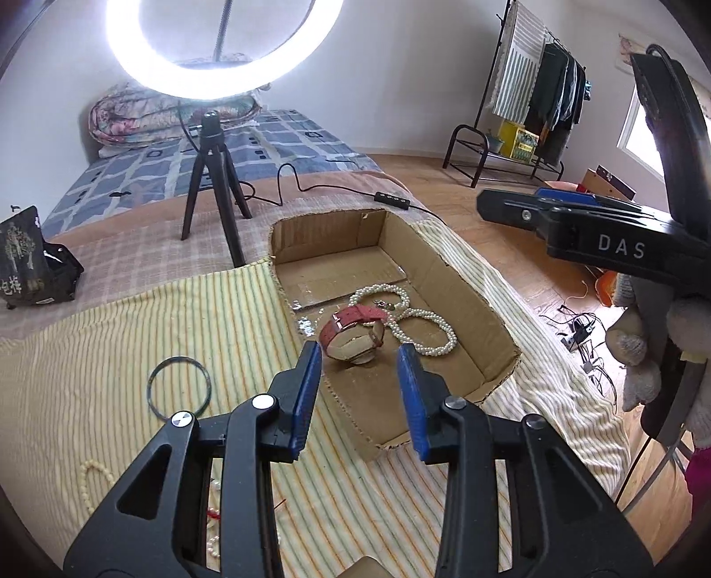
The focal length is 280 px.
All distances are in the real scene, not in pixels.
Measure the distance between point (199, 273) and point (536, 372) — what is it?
449 mm

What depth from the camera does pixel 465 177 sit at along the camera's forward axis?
5.788 ft

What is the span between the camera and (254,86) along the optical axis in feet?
0.748

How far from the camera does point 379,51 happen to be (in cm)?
120.7

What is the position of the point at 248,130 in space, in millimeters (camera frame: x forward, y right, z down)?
(855, -406, -591)

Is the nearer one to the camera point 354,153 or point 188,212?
point 188,212

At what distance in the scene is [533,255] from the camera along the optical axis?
115.3 centimetres

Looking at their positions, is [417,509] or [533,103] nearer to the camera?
[417,509]

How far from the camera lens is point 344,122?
1.520 metres

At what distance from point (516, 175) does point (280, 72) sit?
8.889ft

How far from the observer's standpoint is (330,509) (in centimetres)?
16.2

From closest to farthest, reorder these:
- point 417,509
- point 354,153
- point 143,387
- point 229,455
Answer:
point 229,455 → point 417,509 → point 143,387 → point 354,153

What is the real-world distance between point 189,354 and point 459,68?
224.9 centimetres

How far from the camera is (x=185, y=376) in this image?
0.712ft

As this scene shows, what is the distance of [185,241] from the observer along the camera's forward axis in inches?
13.90

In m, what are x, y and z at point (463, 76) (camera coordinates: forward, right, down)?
(1.475, 0.809, -1.581)

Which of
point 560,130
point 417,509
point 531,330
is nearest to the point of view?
point 417,509

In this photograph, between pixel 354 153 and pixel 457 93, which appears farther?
pixel 457 93

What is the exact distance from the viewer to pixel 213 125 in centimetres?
24.7

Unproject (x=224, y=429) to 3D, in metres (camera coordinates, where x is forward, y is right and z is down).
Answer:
(0.063, -0.036, 0.039)

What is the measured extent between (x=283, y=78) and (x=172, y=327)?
1.527m

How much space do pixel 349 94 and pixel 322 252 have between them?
5.043 ft

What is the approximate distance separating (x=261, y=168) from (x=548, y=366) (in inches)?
27.75
